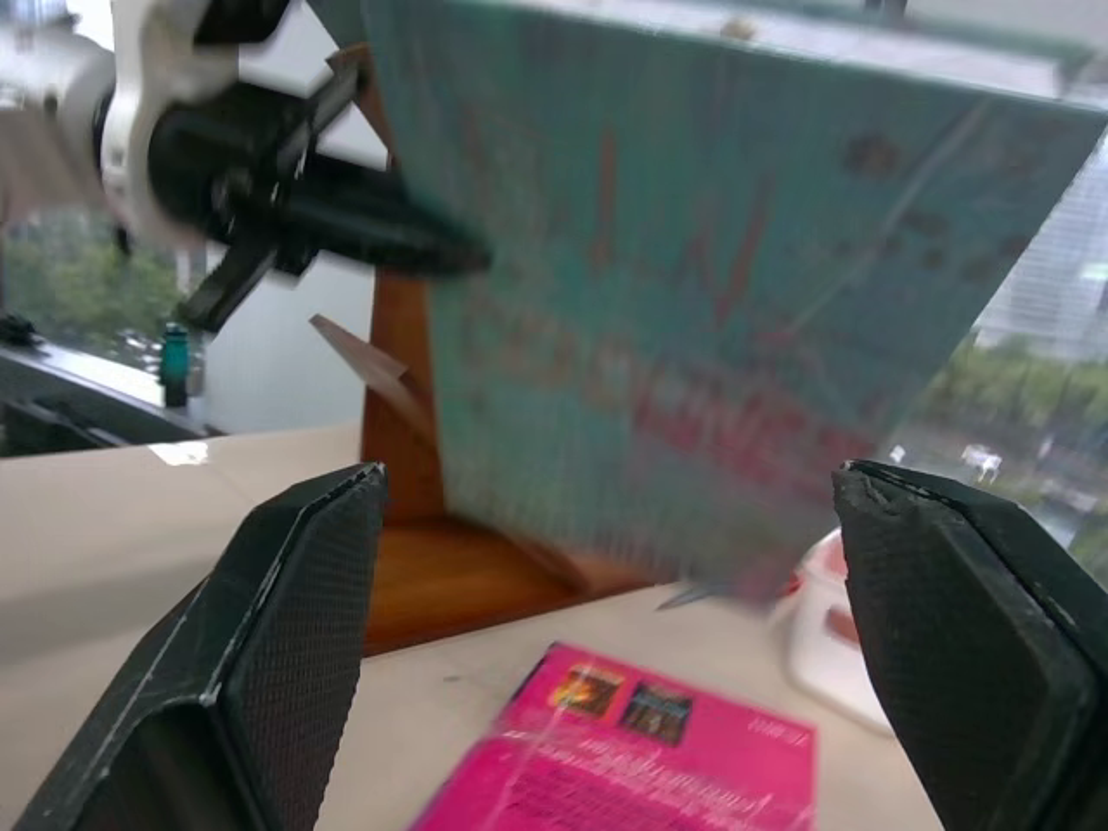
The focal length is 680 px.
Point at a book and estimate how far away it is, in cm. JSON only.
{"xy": [601, 745], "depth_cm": 32.9}
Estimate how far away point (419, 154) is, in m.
0.214
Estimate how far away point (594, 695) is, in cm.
36.6
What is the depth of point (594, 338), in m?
0.238
